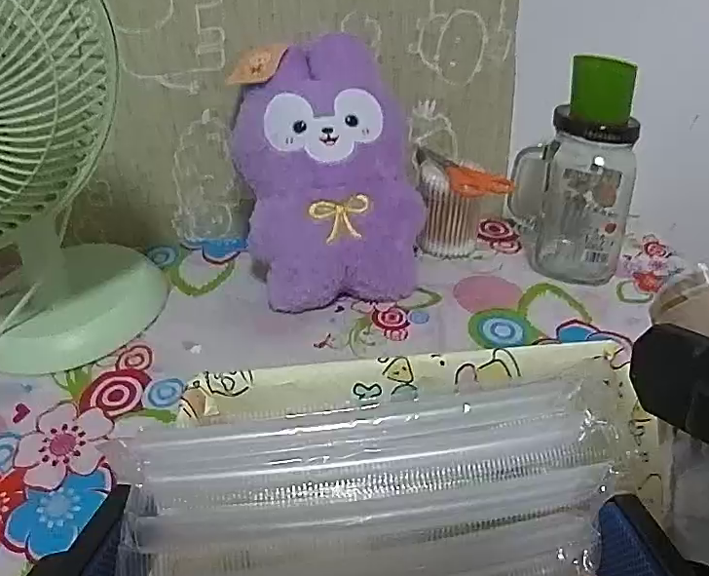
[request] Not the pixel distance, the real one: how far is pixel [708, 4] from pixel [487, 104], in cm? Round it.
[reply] 28 cm
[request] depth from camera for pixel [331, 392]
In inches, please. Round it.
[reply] 10 in
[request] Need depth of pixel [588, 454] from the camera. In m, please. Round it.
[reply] 0.11 m
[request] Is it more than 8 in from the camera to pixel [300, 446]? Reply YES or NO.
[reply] NO
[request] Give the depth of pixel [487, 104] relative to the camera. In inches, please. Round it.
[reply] 21 in
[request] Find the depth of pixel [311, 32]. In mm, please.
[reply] 480 mm
